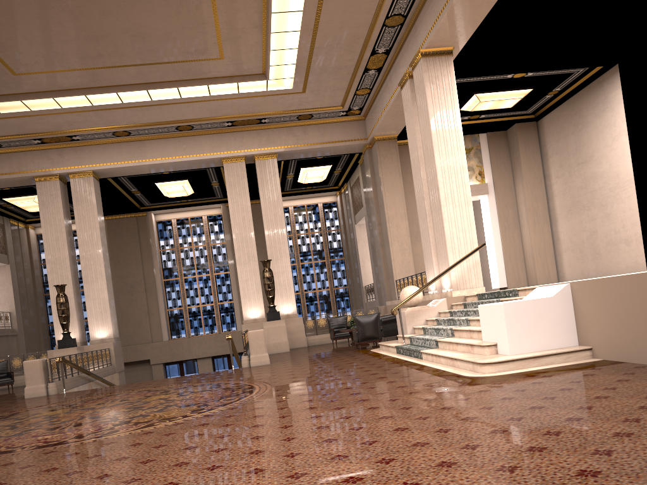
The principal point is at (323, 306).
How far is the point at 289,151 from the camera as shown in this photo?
18139mm

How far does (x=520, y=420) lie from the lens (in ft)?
13.6

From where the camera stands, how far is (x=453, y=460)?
133 inches

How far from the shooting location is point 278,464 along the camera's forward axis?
381cm

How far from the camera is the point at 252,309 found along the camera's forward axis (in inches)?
704

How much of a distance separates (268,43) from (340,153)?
6538 mm

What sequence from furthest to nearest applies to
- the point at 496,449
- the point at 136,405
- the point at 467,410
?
the point at 136,405
the point at 467,410
the point at 496,449

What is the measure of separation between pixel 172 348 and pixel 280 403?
18.3 m

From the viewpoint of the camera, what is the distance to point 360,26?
12.6 metres

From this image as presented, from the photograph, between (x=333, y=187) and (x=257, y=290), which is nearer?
(x=257, y=290)

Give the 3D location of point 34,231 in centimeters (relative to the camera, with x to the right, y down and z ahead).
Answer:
(-1252, -325, 2411)

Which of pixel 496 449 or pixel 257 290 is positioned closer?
pixel 496 449

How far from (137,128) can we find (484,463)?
53.4 feet

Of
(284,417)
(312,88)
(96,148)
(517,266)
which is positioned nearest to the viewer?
(284,417)

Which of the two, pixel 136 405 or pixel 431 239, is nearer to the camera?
pixel 136 405

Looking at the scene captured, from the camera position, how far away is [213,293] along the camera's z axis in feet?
82.0

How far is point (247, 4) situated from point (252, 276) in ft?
27.6

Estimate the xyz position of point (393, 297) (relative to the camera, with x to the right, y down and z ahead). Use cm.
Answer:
(227, -30, 1814)

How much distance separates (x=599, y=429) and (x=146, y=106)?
1496 cm

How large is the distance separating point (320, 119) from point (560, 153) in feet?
25.1

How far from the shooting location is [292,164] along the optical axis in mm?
20259

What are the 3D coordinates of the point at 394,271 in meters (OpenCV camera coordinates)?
(2.26, -1.12, 17.71)

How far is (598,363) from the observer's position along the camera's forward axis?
640cm
